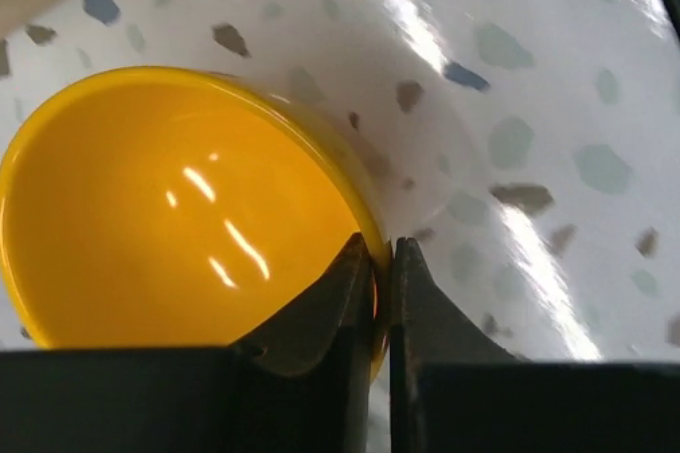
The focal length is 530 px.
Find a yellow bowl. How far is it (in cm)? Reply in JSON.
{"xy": [168, 204], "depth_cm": 16.8}
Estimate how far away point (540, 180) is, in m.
0.176
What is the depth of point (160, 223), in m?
0.169
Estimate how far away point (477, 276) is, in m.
0.192
